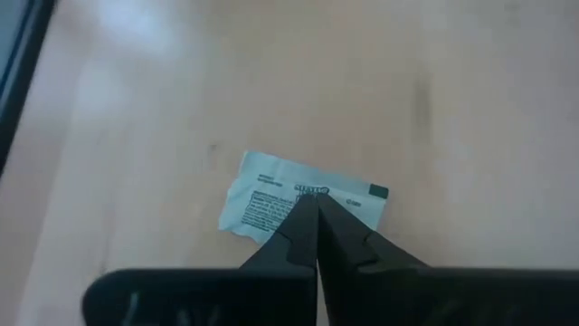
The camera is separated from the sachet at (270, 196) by 9 centimetres.
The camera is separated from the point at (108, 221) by 10 centimetres.
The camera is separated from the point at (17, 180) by 13 centimetres.
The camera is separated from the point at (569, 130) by 7 centimetres.
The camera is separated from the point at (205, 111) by 10 centimetres.
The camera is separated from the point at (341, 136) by 9 centimetres.
